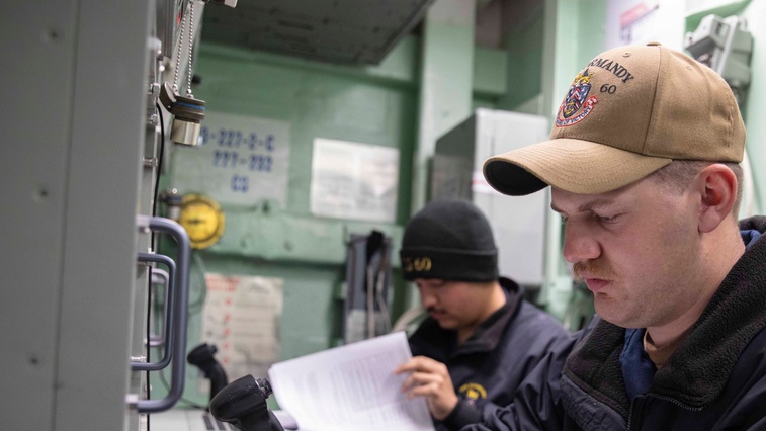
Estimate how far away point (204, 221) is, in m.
2.967
